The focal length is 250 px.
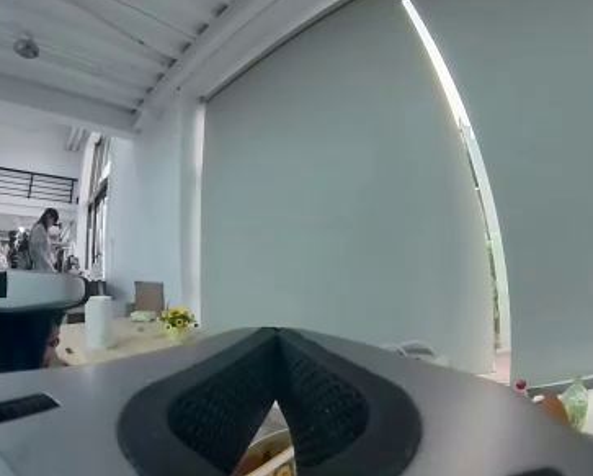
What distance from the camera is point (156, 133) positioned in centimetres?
210.1

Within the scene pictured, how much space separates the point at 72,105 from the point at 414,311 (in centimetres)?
346.4

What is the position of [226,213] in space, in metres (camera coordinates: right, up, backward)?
(-0.493, 0.169, -1.683)

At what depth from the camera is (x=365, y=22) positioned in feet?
3.49

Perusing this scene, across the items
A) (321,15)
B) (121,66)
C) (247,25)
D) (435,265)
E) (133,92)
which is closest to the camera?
(435,265)

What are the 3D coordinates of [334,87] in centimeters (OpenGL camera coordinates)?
(21.6, 81.2, -119.7)

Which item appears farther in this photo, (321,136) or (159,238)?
(159,238)

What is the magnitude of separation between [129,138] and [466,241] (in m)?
3.34

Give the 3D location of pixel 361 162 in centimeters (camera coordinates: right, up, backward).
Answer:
(31.4, 35.2, -112.6)

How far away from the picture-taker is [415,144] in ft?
3.22

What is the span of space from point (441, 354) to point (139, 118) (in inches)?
126.97

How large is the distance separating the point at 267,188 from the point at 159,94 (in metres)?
1.60

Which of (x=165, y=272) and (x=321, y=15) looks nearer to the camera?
(x=321, y=15)

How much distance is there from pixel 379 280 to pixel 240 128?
133.8 centimetres

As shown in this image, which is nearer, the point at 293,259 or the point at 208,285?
the point at 293,259

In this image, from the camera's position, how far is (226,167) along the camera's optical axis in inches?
66.72

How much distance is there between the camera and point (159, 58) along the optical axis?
65.49 inches

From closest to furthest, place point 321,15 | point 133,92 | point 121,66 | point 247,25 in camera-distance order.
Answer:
point 321,15
point 247,25
point 121,66
point 133,92

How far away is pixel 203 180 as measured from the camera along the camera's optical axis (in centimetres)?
185.9

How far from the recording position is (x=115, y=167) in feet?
9.95

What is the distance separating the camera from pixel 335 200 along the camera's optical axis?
1.21 metres

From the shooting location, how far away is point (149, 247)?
2.02m

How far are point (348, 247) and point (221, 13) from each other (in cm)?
188.6
